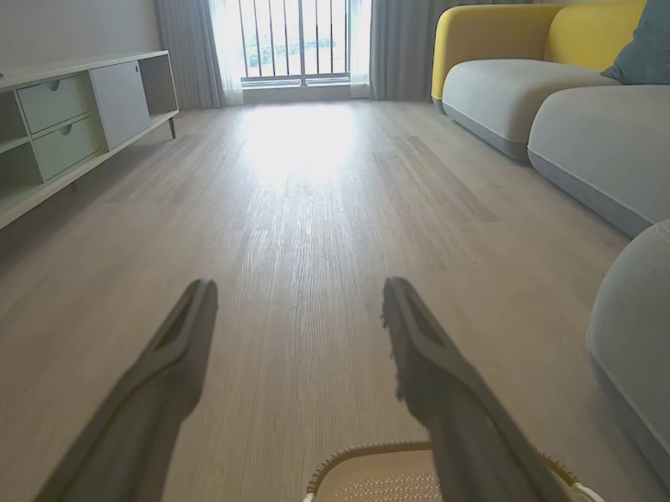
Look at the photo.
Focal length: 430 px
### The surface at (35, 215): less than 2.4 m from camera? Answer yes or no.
Yes.

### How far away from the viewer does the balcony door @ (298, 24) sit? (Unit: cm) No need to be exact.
325 cm.

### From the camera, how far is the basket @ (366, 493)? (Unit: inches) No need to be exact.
20 in.

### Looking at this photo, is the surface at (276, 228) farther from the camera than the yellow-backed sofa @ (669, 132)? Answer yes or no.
Yes.

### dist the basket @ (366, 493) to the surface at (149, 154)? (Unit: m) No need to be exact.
2.10 m.

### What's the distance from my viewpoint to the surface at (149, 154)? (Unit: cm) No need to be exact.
216 cm.

